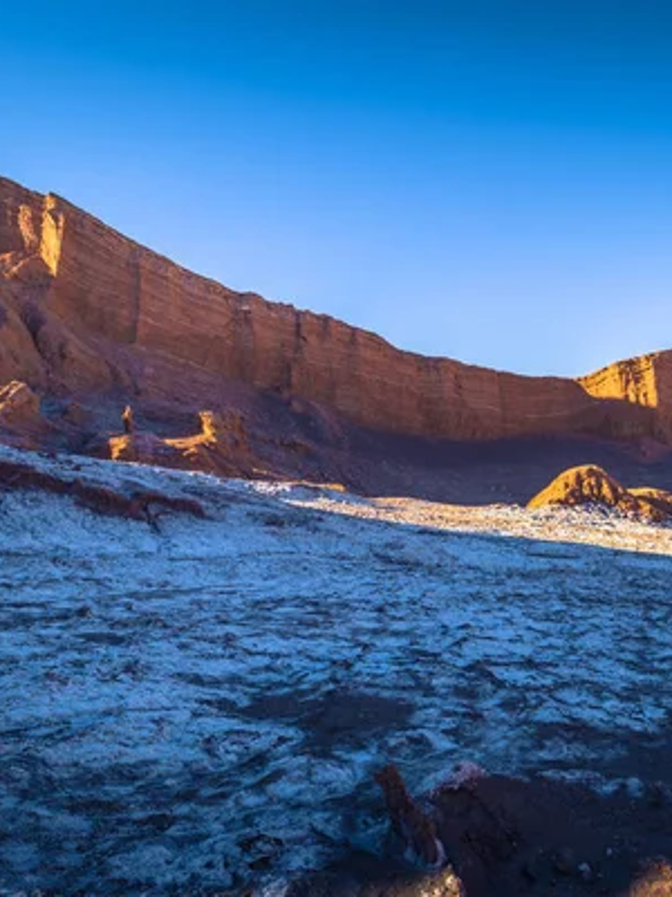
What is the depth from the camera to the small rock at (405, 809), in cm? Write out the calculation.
Opposite edges: (375, 771), (440, 866)
Physical size across the line of sight ≈ 44.4 cm
Size in the image = sqrt((440 - 375)^2 + (866 - 771)^2) = 115 px
Focal length ≈ 670 px
Distance = focal length * physical size / size in the image = 670 * 44.4 / 115 = 258.7 cm
